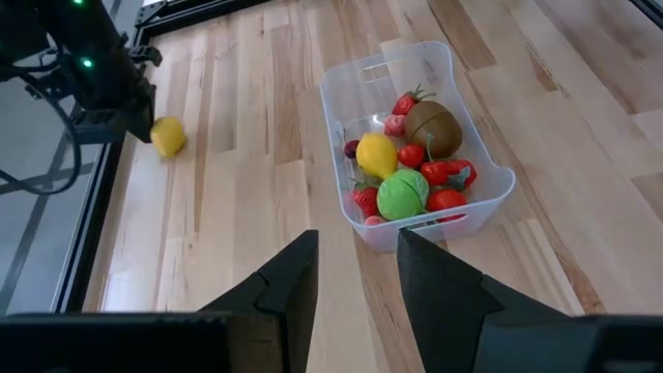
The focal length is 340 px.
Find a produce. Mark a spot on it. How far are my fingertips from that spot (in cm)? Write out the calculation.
Where the fingertips would meet: at (365, 248), depth ≈ 11.0 cm
Produce: at (404, 188), depth ≈ 30.3 cm
Ahead = object depth − fingertip depth = 30.3 − 11.0 = 19.3 cm
Right of the fingertips ≈ 5.3 cm
Down from the fingertips ≈ -2.1 cm
Straight-line distance = √(ahead² + right² + down²) = √(19.3² + 5.3² + (-2.1)²) = 20.1 cm
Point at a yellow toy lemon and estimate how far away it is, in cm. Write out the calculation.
Position in the image: (376, 149)
Opposite edges: (356, 155), (396, 155)
Span in the image = 396 − 356 = 40 px
Physical span ≈ 4.0 cm
Distance from the camera = focal length × physical span / span in the image = 340 × 4.0 / 40 = 34.0 cm
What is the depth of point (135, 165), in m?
0.466
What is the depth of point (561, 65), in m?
0.393
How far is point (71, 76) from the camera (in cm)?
37.1
